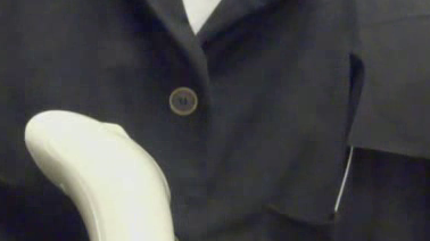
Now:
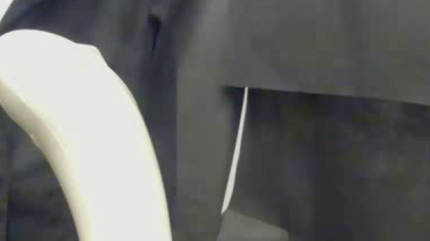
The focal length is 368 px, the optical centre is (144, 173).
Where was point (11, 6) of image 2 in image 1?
[222, 6]
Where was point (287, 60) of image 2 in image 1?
[413, 121]
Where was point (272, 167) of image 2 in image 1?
[376, 232]
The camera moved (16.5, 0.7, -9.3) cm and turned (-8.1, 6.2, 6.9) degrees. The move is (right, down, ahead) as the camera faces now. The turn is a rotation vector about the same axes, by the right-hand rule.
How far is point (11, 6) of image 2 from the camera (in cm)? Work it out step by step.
Match in image 1: (222, 6)
Lens distortion: too large to triangulate
Estimated depth ≈ 35.4 cm
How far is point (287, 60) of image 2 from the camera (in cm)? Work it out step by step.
Match in image 1: (413, 121)
Lens distortion: too large to triangulate
Estimated depth ≈ 74.7 cm
